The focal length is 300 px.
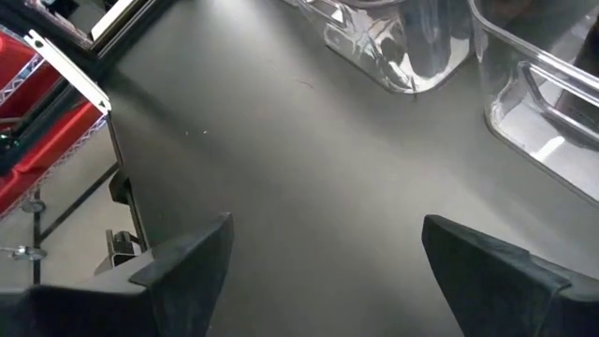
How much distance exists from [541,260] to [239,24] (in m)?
0.42

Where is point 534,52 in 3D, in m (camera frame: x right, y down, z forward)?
(0.090, -0.045, 0.116)

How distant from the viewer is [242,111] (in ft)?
1.10

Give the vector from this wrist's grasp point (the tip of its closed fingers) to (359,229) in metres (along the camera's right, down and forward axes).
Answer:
(0.035, 0.026, 0.121)

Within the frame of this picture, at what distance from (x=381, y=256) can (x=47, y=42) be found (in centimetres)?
56.3

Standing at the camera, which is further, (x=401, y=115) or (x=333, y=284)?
(x=401, y=115)

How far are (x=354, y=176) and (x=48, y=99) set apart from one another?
626 millimetres

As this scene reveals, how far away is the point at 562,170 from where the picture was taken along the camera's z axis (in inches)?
7.35

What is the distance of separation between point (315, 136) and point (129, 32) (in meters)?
0.45

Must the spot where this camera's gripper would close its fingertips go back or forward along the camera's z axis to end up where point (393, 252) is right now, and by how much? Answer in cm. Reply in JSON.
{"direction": "forward", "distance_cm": 10.4}

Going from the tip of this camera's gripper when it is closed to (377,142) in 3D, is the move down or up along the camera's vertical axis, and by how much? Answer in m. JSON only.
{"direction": "up", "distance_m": 0.041}

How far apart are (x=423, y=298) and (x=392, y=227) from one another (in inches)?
1.97

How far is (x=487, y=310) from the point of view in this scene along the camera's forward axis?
0.248ft

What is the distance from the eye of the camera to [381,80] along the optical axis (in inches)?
10.63

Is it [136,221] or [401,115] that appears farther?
[136,221]

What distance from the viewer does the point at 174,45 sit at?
458 mm

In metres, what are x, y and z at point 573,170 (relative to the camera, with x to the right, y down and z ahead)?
(0.167, 0.000, 0.184)

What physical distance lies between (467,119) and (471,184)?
5.1 cm

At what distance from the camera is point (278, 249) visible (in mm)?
254

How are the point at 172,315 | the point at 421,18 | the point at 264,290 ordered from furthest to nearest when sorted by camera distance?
the point at 264,290 → the point at 421,18 → the point at 172,315

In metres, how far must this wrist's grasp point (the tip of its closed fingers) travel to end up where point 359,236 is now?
0.13

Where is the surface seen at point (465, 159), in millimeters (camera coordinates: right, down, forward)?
(118, -8, 215)

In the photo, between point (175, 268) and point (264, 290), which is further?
point (264, 290)

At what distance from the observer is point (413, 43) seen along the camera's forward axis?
202 mm

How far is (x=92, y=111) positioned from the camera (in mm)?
1461

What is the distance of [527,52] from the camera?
0.390ft

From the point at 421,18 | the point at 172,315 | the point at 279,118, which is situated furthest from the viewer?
the point at 279,118
